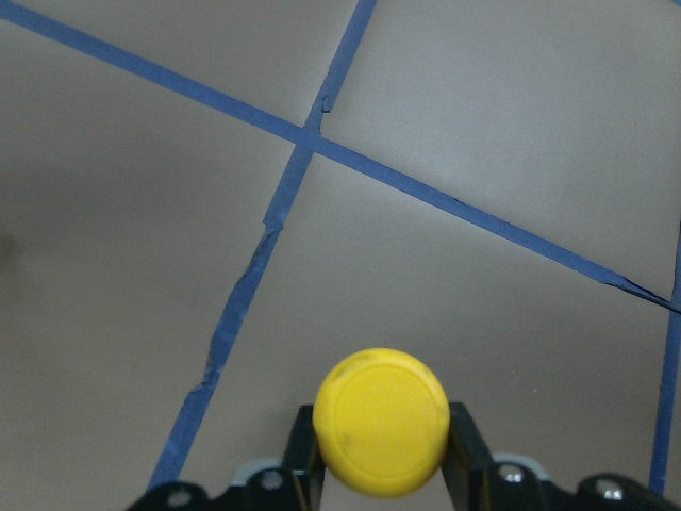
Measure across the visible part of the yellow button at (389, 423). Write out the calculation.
Physical size ≈ 3.8 cm
Endpoints: (314, 412), (447, 432)
Size in pixels = √((447 - 314)² + (432 - 412)²) = 134 px
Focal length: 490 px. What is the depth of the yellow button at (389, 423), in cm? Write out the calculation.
Distance = focal length × physical size / size in pixels = 490 × 3.8 / 134 = 13.9 cm
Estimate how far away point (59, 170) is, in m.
0.22
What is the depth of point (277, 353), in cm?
23.0
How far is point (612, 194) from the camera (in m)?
0.31
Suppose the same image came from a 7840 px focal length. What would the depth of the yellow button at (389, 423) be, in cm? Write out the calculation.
Distance = focal length × physical size / size in pixels = 7840 × 3.8 / 134 = 222.3 cm
